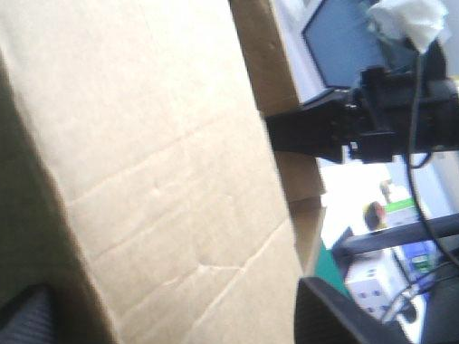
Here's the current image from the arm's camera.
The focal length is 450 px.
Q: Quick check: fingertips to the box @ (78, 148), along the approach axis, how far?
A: around 18 mm
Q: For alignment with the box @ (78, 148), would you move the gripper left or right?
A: left
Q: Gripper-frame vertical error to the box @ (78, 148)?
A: up 41 mm
